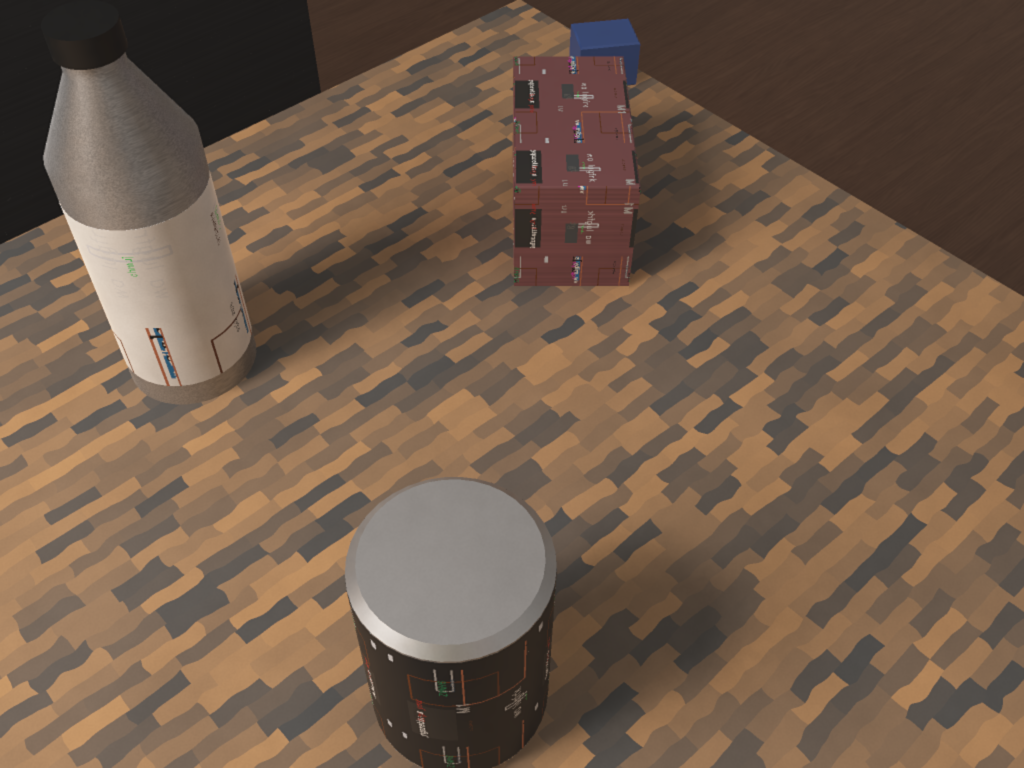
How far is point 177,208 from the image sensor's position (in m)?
0.466

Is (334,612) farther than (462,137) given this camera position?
No

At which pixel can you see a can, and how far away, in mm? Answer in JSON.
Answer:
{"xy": [454, 620], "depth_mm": 352}

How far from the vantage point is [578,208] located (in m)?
0.566

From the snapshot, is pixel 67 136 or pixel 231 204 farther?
pixel 231 204

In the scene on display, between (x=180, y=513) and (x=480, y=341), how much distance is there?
181mm

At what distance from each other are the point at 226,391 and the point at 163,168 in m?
0.143

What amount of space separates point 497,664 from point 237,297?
0.862 feet

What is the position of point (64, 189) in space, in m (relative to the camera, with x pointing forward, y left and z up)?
(0.451, 0.191, 0.083)

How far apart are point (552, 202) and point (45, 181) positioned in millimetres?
655

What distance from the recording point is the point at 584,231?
578 millimetres

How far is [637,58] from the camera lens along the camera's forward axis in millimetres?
723

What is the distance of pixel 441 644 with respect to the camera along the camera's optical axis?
347 mm

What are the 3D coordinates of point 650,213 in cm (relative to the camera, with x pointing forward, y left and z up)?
(65.2, -8.5, 10.5)

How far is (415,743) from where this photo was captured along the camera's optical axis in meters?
0.408

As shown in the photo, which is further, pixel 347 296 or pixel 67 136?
pixel 347 296

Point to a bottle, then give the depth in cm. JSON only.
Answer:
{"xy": [144, 213], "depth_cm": 45.8}

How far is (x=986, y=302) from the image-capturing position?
0.604 metres

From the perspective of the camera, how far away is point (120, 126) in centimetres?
43.8
